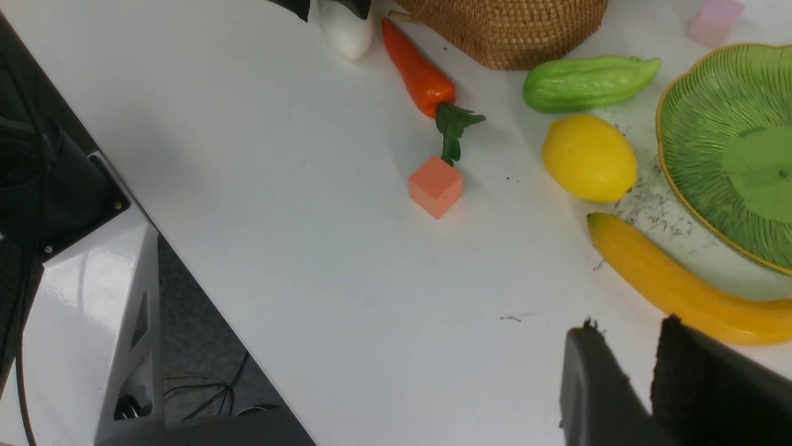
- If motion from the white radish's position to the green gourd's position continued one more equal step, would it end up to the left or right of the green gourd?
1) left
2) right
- 2
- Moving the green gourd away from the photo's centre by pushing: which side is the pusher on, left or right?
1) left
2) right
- 1
